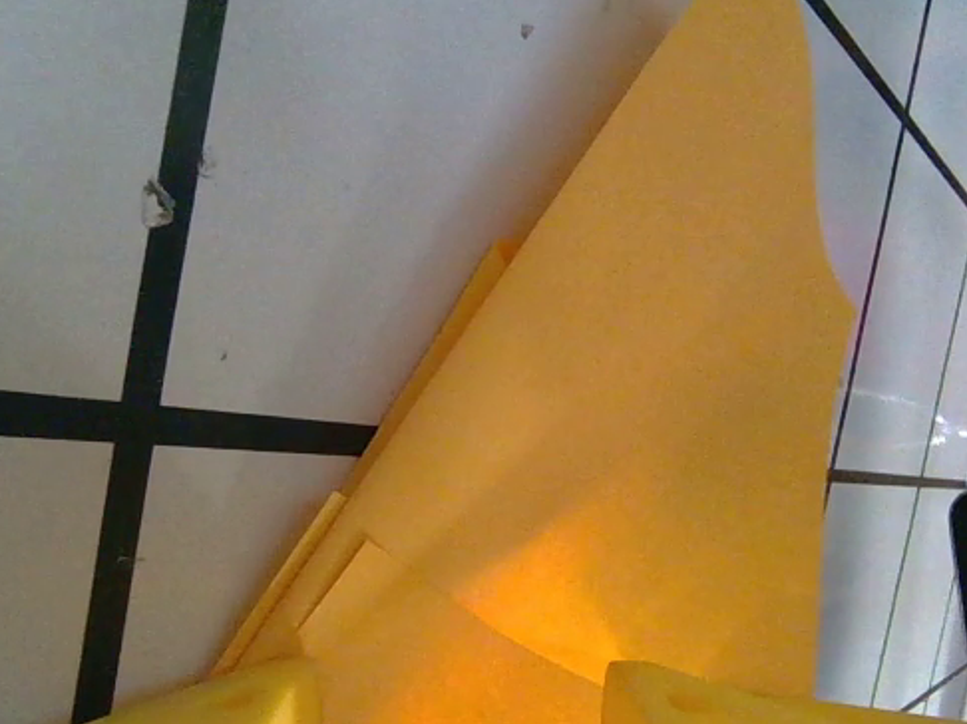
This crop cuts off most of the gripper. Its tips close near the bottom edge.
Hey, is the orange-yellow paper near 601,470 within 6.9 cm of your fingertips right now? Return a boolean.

True

